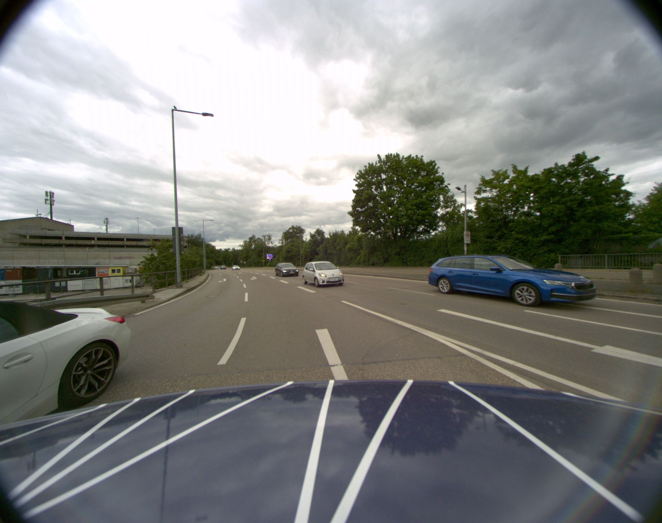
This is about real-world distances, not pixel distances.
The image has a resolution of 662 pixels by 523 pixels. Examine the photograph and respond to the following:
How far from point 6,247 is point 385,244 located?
110674 millimetres

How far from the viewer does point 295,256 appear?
69.9 meters

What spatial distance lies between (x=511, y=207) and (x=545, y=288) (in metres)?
18.6

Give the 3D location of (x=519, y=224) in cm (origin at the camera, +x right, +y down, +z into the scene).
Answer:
(1590, -340, 1973)

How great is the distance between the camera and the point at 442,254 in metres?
26.6

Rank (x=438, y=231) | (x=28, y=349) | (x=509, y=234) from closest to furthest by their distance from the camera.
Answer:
(x=28, y=349), (x=509, y=234), (x=438, y=231)

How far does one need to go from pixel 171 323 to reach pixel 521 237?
81.1 feet

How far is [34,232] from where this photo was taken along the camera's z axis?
77.0m

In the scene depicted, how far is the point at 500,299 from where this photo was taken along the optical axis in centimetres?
691

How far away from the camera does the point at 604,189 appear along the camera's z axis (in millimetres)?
16904

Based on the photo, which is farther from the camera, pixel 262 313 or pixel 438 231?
pixel 438 231

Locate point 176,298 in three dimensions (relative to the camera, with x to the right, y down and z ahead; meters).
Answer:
(-7.91, 1.77, 11.80)

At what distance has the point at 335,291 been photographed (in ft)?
38.8

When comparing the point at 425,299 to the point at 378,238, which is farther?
the point at 378,238

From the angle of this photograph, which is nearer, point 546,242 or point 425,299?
point 425,299

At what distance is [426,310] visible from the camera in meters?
6.96

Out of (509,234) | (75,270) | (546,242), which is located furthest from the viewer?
(75,270)

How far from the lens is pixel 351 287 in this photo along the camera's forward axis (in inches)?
516

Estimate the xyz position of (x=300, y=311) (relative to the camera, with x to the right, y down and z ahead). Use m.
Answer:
(-1.04, 1.53, 7.50)

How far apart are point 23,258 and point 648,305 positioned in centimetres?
12175

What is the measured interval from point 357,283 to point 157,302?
34.3 feet

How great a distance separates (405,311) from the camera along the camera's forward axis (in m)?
6.95

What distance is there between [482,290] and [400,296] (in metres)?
2.89
